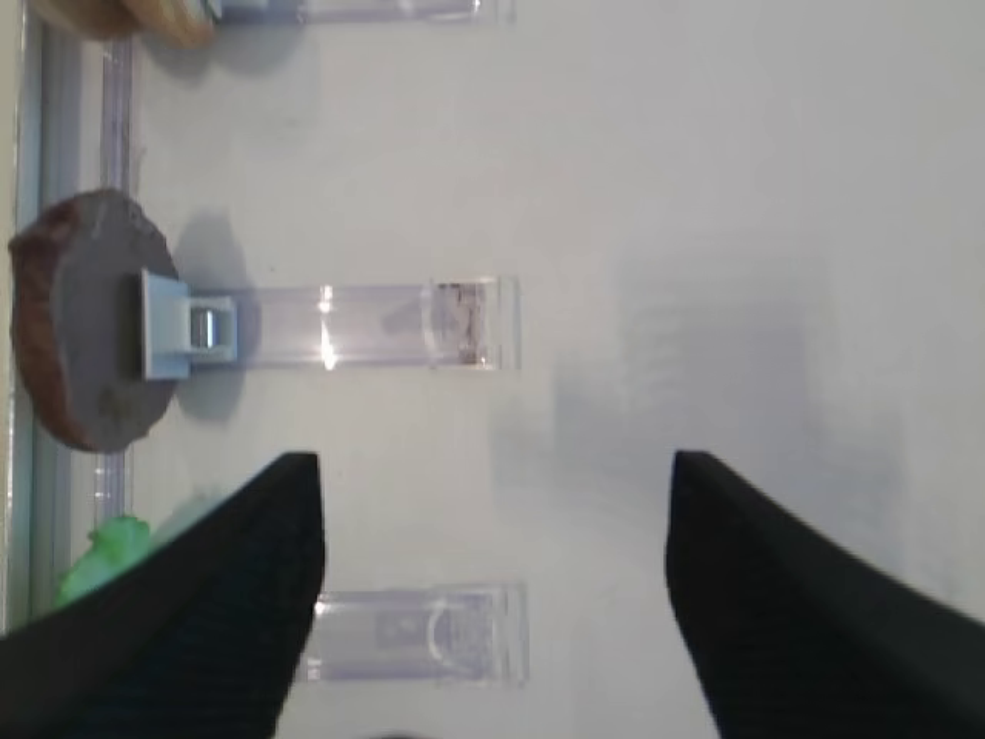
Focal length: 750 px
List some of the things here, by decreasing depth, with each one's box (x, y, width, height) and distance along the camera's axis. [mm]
1. clear plastic strip: [231, 279, 288, 92], 317 mm
2. clear plastic strip: [94, 40, 40, 487], 317 mm
3. clear plastic strip: [297, 584, 232, 103], 312 mm
4. white plastic clip: [142, 269, 95, 111], 280 mm
5. green plastic object: [57, 516, 97, 91], 267 mm
6. brown stone disc: [9, 189, 168, 264], 239 mm

